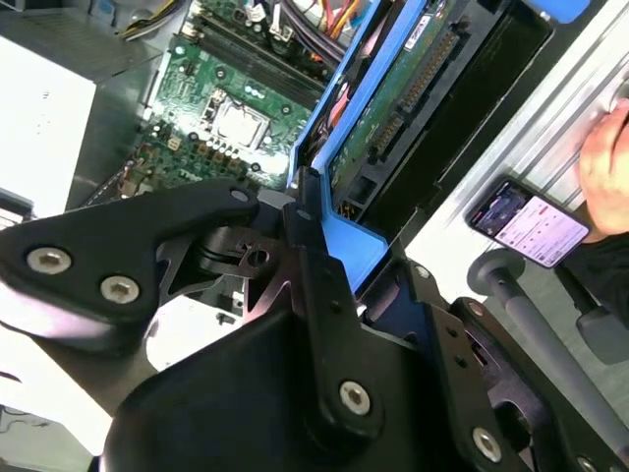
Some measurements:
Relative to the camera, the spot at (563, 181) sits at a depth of 19 in.
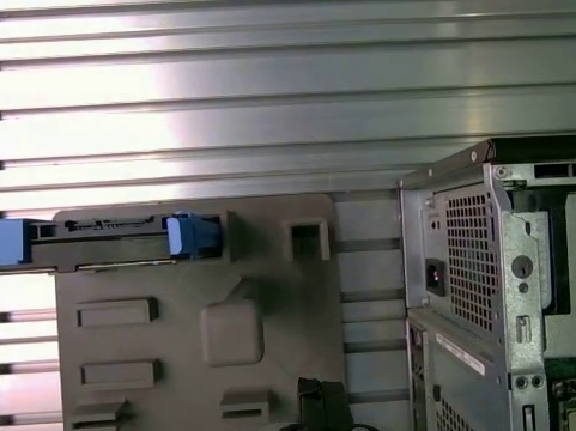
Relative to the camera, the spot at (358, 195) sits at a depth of 15 in.
